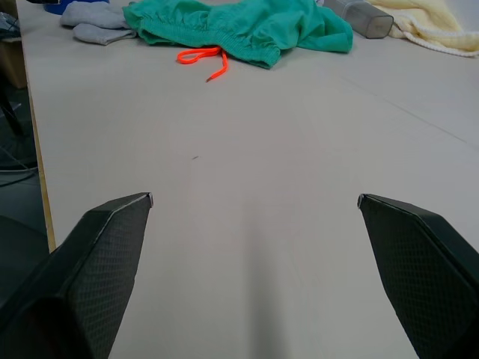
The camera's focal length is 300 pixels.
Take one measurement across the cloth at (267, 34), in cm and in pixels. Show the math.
Physical size ≈ 35.6 cm
Opposite edges: (138, 34), (352, 34)
Size in pixels = 352 - 138 = 214 px
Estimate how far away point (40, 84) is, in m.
0.323
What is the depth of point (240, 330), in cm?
14.2
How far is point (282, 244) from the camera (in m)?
0.182
